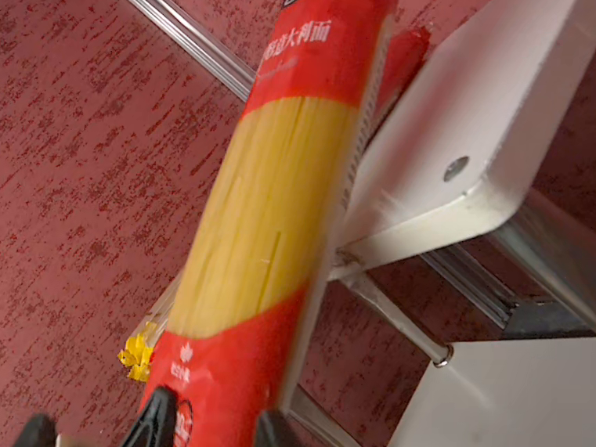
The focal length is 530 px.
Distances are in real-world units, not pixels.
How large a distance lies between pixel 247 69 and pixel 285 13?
548 millimetres

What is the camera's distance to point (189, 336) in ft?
0.759

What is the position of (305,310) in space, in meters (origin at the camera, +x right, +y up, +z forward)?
(0.000, -0.030, 0.219)

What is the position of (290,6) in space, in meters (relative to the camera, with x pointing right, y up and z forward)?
(-0.004, 0.107, 0.275)

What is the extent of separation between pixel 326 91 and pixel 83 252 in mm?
550

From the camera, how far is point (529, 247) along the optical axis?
0.723 feet

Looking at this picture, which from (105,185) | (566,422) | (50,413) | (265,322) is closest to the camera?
(265,322)

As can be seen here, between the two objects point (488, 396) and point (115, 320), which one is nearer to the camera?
point (488, 396)

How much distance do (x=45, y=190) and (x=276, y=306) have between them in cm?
58.1

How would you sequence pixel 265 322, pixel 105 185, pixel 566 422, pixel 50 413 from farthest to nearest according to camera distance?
1. pixel 105 185
2. pixel 50 413
3. pixel 566 422
4. pixel 265 322

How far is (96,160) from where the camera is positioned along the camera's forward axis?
71.6 cm

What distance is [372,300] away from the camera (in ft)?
2.363

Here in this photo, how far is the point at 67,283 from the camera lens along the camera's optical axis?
0.675 metres

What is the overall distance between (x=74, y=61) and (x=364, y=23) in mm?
616

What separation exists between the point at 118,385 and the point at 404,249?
21.61 inches

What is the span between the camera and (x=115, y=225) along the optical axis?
712 millimetres

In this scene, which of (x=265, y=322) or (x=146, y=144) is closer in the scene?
(x=265, y=322)

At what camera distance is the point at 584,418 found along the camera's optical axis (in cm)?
54.1

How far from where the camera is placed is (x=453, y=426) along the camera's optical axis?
657 millimetres

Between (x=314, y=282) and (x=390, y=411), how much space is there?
2.104 ft

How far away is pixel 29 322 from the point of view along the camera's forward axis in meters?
0.649

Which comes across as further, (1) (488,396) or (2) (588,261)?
(1) (488,396)

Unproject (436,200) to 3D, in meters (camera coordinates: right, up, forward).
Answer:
(0.048, 0.010, 0.220)
